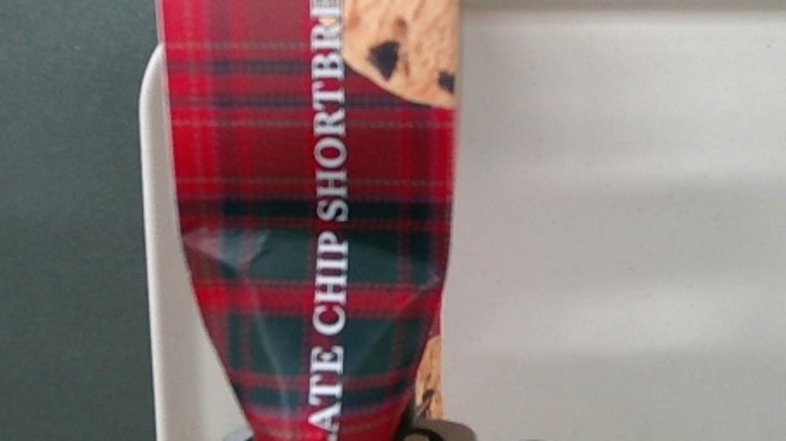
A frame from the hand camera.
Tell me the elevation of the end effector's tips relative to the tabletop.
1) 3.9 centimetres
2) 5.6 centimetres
1) 3.9 centimetres
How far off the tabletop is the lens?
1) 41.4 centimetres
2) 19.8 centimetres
2) 19.8 centimetres
